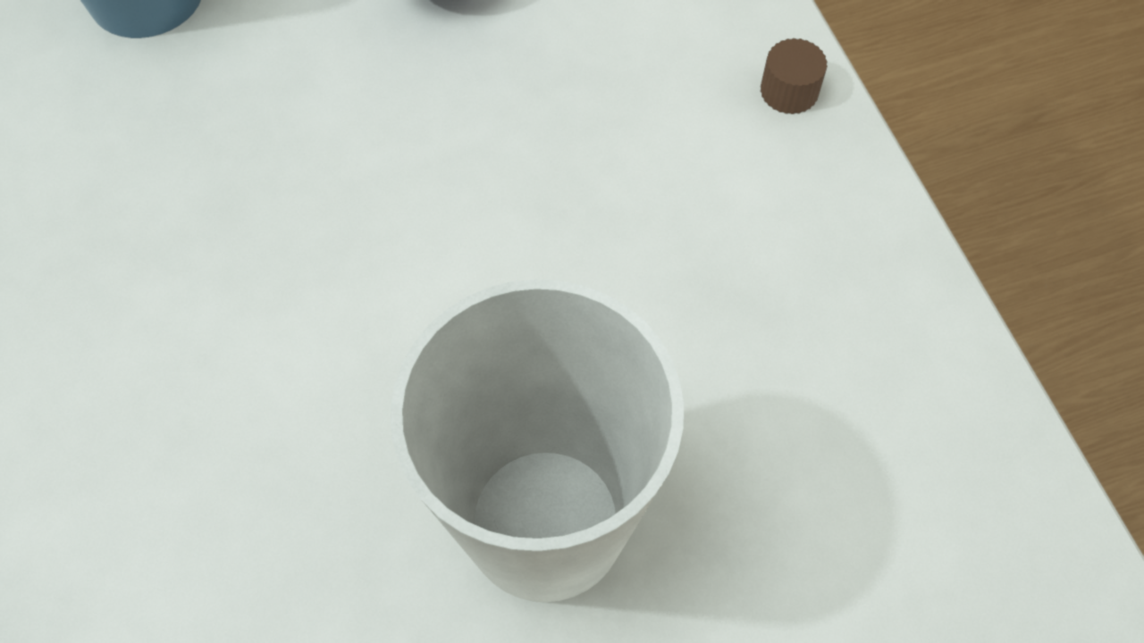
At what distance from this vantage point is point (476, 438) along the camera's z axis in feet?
1.187

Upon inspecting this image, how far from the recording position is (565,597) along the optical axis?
36.9 cm

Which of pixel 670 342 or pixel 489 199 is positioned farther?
pixel 489 199

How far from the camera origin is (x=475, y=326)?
12.53 inches

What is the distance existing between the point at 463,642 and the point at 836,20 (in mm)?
1146

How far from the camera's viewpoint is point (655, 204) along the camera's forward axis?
44.2 cm

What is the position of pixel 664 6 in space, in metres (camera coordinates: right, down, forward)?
(0.039, -0.133, 0.487)

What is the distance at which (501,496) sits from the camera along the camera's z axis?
384 mm

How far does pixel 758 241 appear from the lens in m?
0.434

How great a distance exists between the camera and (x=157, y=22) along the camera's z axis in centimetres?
47.4

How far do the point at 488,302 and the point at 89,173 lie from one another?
0.721 ft

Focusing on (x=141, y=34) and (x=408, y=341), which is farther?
(x=141, y=34)

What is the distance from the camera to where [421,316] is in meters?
0.420

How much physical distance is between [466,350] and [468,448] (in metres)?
0.048

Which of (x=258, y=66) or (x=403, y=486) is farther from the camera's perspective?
(x=258, y=66)

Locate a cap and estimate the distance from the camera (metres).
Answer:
[793,76], 0.447 metres

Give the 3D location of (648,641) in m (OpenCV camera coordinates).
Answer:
(0.024, 0.102, 0.367)

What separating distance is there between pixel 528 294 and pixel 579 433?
0.076 m
